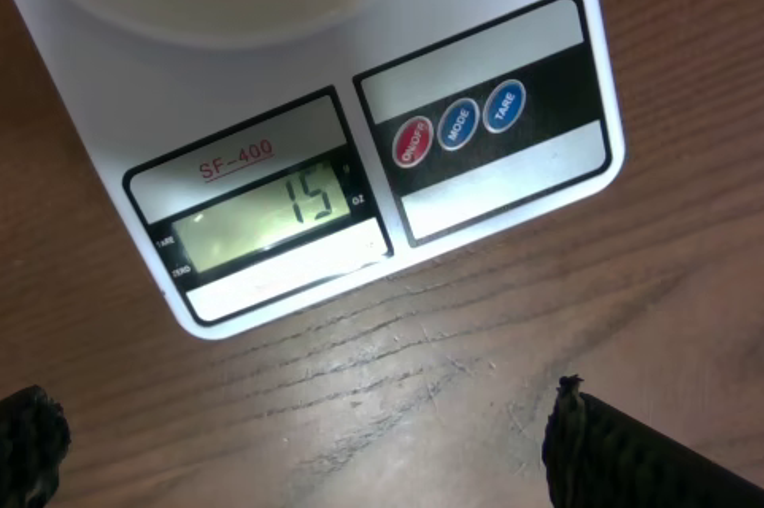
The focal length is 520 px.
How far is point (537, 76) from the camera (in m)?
0.149
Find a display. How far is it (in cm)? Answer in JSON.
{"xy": [299, 202], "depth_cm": 15.7}
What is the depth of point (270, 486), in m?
0.199
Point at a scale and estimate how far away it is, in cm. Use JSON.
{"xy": [324, 151], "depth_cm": 15.3}
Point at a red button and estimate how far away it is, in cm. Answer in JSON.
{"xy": [412, 140], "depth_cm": 15.3}
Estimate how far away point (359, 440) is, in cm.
19.6
